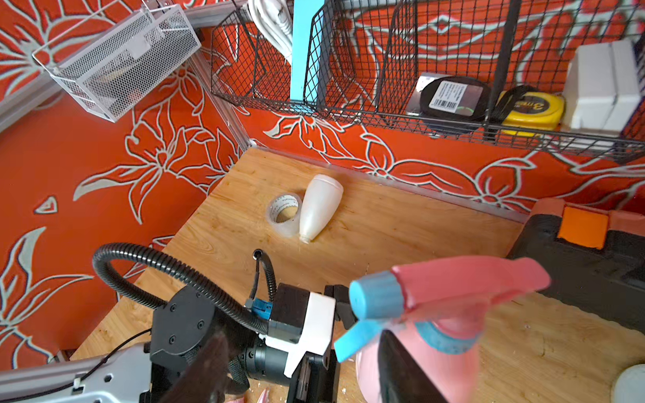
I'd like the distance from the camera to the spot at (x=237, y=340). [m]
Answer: 0.249m
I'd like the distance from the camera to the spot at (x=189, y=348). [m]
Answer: 0.212m
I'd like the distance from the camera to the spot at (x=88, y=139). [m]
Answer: 0.559m
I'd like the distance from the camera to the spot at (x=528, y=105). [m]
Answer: 0.292m
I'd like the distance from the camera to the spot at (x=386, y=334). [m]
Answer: 0.094m
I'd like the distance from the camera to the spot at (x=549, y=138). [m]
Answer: 0.279m
